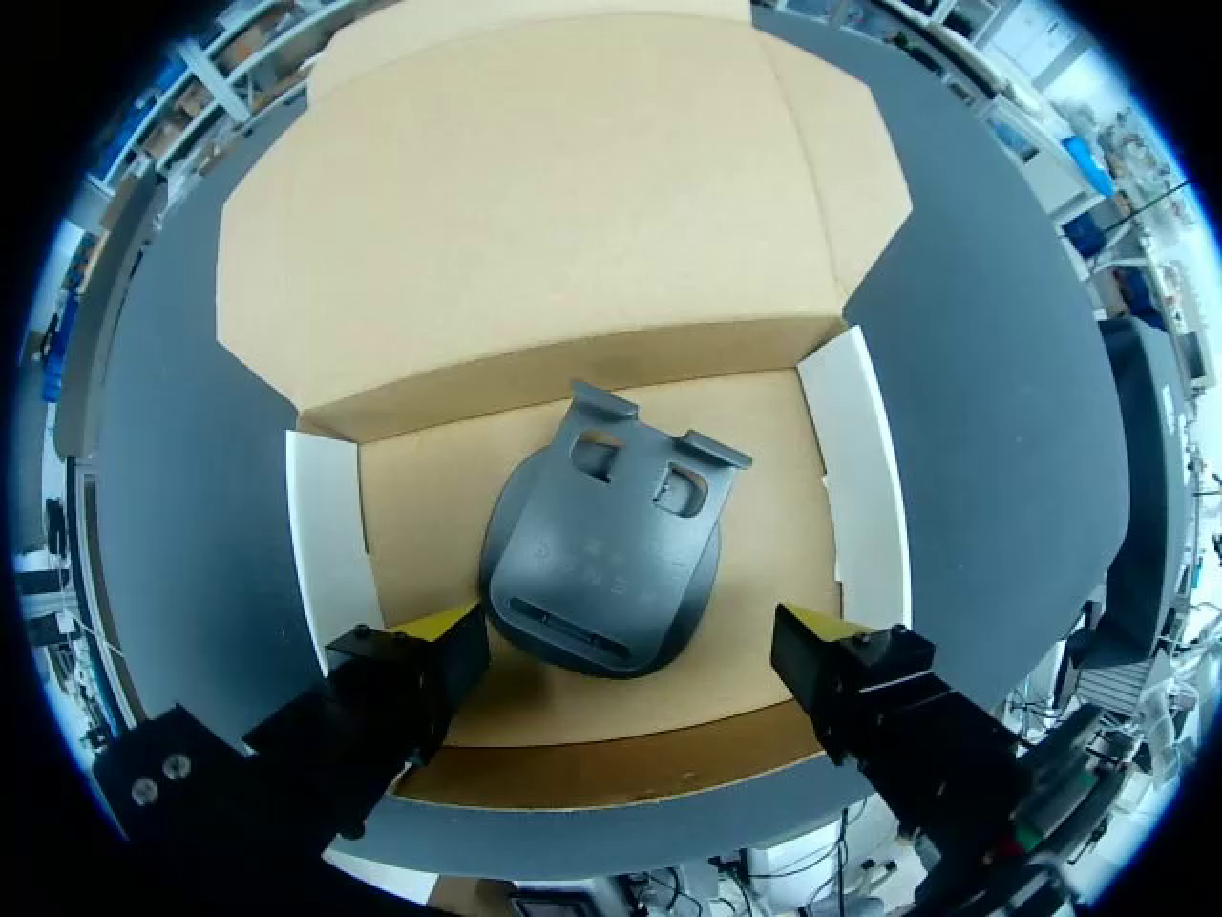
Input: Could you tell me whether the stand would fit into a gap 180mm wide?
Output: yes
Input: Depth reading at the stand (mm)?
Output: 133mm
